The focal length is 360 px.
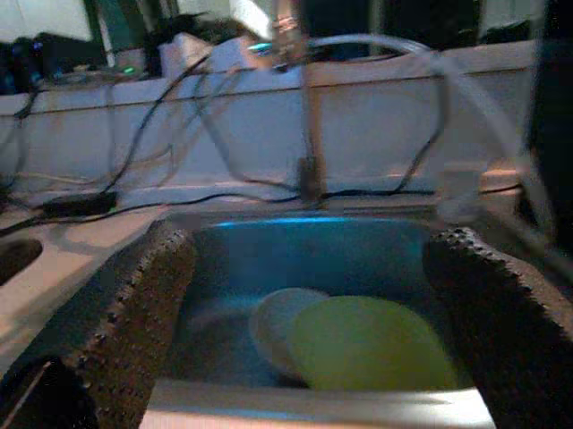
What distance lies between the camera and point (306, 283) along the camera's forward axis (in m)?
0.607

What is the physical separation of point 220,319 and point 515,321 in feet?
1.938

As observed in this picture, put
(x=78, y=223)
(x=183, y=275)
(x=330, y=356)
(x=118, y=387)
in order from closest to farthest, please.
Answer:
(x=118, y=387) → (x=183, y=275) → (x=330, y=356) → (x=78, y=223)

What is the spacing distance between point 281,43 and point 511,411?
1.212 feet

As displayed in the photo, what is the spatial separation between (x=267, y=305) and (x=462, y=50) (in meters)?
0.471

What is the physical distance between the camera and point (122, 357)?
0.206 feet

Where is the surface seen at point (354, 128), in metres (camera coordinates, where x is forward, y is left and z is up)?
(0.602, -0.115, 0.137)

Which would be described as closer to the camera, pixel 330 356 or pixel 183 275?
pixel 183 275

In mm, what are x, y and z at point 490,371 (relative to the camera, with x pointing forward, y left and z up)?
(75, -43, -34)

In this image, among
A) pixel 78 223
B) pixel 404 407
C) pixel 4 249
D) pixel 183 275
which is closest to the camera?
pixel 183 275

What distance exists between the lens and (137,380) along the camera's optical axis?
2.63 inches

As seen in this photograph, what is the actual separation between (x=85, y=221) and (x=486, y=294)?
2.370ft

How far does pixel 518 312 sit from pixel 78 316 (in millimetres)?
81

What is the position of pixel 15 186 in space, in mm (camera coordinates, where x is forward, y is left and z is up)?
(745, 561, 49)

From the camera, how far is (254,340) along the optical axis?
1.584 ft

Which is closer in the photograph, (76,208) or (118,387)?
(118,387)

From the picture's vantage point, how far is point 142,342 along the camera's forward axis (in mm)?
69

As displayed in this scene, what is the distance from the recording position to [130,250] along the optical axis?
7.8 centimetres

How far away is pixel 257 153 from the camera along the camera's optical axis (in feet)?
2.117

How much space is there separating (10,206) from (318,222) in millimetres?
646

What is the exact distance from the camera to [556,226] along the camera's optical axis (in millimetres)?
402

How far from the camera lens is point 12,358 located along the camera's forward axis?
319mm

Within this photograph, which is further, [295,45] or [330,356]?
[330,356]
